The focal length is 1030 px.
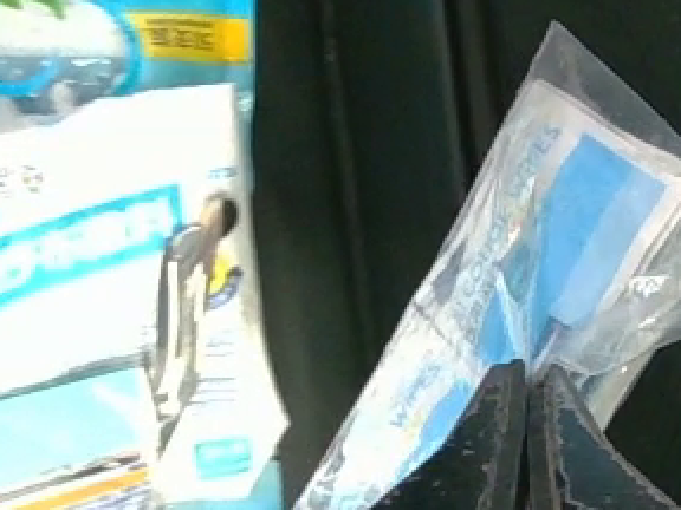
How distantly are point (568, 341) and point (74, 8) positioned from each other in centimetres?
17.8

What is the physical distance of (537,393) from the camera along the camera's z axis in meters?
0.13

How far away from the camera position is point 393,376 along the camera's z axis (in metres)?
0.19

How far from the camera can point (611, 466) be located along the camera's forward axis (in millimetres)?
100

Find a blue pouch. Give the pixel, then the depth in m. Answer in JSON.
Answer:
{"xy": [88, 20], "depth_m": 0.281}

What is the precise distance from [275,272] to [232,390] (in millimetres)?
50

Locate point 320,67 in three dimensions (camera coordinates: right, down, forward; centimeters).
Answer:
(-0.5, -5.8, 32.3)

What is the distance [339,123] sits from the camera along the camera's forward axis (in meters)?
0.32

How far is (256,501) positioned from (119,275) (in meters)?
0.08

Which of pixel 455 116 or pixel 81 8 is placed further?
pixel 81 8

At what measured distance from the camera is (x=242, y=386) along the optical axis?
282 mm

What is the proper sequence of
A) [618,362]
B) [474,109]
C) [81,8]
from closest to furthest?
[618,362], [474,109], [81,8]

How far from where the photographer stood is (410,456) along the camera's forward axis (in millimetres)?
186

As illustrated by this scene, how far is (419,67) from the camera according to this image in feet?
0.88

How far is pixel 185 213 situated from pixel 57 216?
0.03 metres

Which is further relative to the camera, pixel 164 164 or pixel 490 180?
pixel 164 164

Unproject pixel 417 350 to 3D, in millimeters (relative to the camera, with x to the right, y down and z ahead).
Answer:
(14, 17, 184)

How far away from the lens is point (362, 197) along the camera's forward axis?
317 mm
